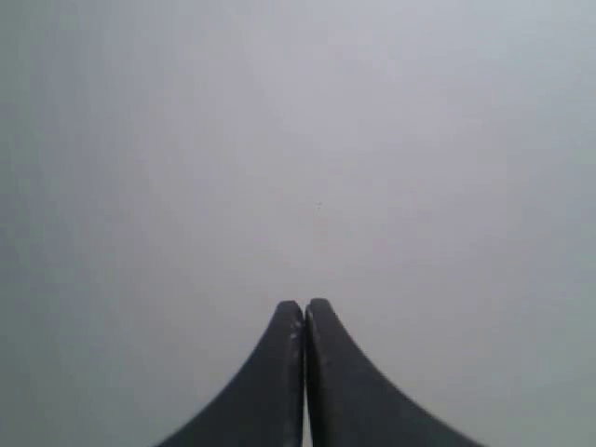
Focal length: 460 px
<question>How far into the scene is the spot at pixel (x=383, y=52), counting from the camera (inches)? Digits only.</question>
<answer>18.2</answer>
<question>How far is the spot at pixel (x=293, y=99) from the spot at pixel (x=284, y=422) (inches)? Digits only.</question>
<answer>16.7</answer>
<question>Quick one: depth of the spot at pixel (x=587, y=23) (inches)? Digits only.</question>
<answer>17.8</answer>
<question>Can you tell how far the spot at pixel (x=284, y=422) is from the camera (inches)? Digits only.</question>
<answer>2.7</answer>
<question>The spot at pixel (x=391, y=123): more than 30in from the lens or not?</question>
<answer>No.</answer>
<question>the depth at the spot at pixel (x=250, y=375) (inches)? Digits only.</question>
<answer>3.3</answer>
